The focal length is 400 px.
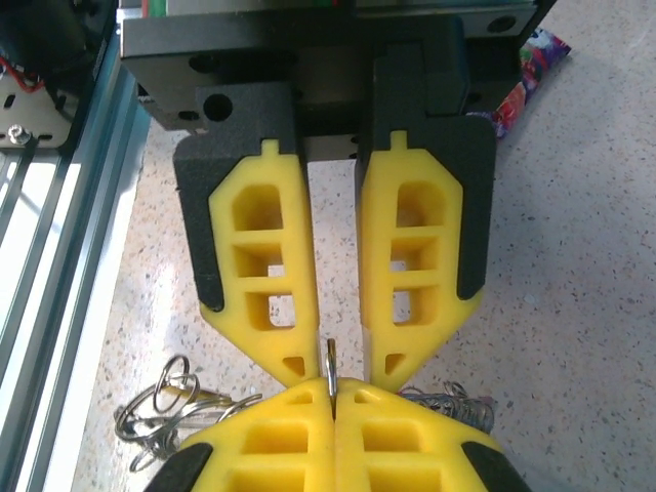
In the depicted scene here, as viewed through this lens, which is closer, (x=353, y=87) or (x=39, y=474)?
(x=353, y=87)

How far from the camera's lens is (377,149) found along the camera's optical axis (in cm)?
8.6

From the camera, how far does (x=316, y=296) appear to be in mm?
93

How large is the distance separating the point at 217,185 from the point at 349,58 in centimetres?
3.9

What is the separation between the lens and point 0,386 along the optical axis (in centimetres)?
23.9

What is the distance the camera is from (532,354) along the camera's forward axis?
0.843 ft

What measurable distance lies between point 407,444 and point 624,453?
243 millimetres

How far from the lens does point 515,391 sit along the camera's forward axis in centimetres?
24.7

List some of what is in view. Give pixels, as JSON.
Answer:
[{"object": "thin grey keyring", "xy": [330, 367]}]

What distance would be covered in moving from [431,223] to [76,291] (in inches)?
10.29

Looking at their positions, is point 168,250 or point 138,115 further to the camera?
point 138,115

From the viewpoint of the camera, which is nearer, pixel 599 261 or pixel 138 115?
pixel 599 261

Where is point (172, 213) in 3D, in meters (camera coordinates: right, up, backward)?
(-0.113, 0.026, -0.290)

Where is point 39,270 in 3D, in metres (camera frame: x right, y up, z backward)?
(-0.198, -0.014, -0.270)

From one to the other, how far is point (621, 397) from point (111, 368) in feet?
1.04

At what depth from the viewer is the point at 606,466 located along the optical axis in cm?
23.1

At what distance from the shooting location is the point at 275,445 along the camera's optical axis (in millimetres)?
73

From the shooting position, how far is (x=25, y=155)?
306 millimetres
